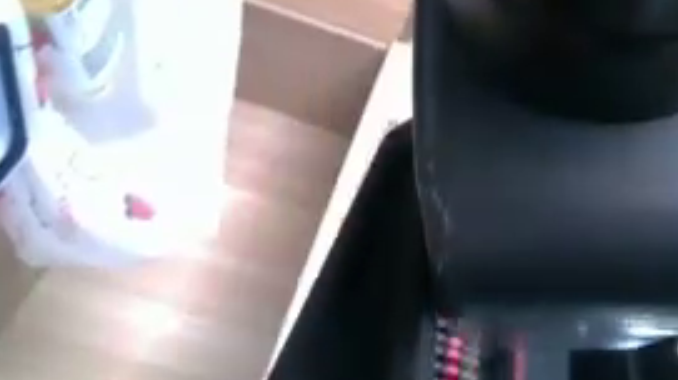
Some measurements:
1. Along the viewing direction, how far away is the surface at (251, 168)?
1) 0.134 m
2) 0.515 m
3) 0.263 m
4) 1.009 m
4
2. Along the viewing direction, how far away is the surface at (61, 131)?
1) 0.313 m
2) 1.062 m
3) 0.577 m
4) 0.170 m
3
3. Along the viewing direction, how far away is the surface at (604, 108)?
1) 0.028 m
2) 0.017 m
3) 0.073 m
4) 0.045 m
3
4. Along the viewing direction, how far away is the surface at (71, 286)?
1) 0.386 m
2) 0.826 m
2
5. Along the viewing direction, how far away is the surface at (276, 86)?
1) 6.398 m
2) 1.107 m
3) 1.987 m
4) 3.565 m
2
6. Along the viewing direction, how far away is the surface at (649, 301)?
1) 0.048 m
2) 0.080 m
2
